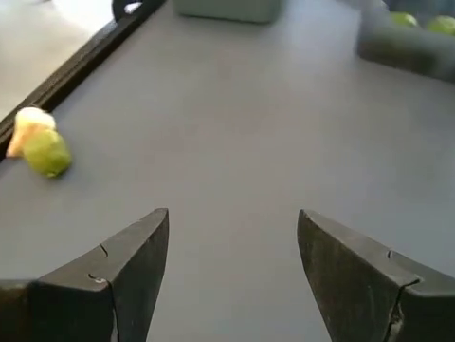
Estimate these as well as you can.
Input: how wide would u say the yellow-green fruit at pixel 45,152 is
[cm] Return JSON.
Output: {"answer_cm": 5.2}
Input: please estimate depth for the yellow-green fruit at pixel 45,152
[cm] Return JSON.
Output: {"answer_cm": 33.1}
